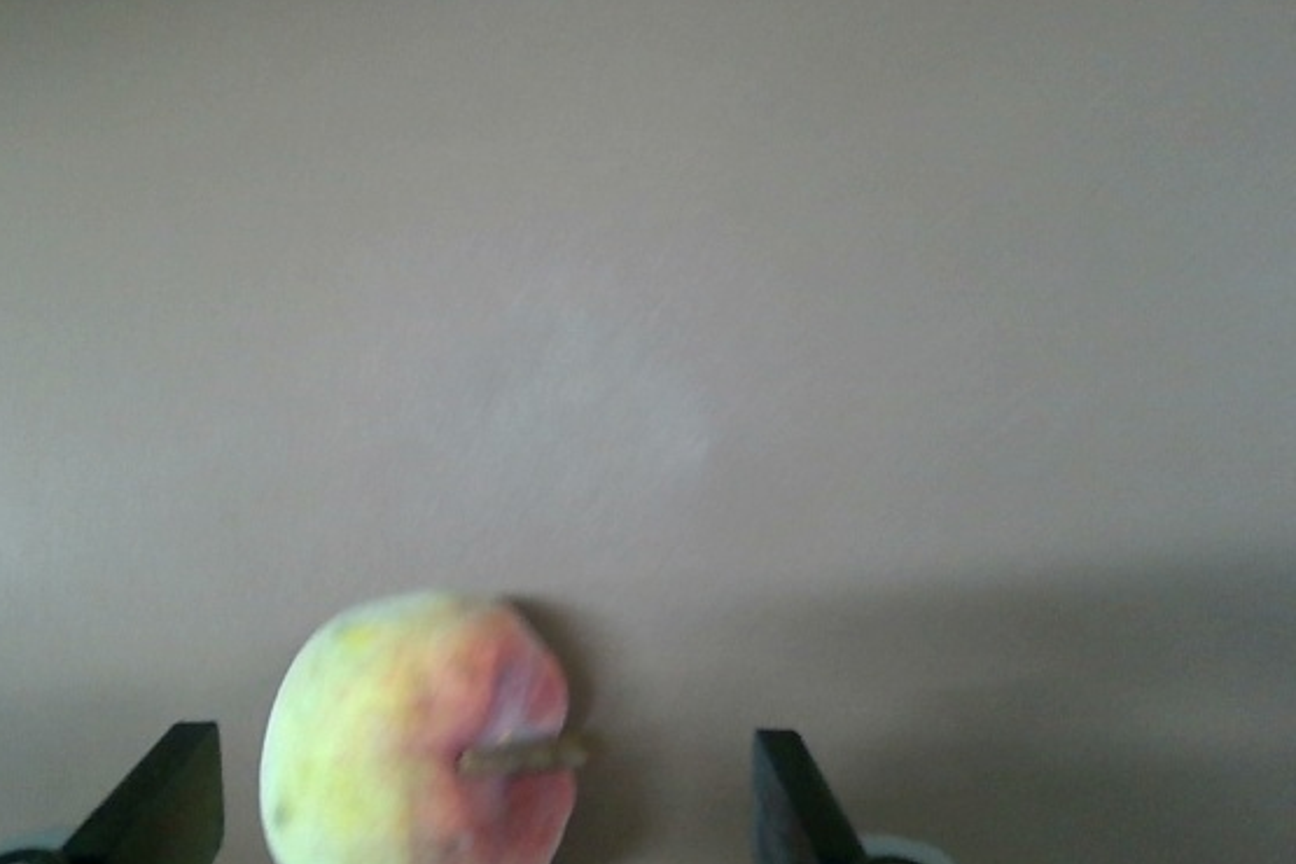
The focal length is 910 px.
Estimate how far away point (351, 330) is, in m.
0.285
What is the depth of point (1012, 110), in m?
0.236
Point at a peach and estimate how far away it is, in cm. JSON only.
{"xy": [416, 783], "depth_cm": 19.2}
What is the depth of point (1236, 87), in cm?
22.3
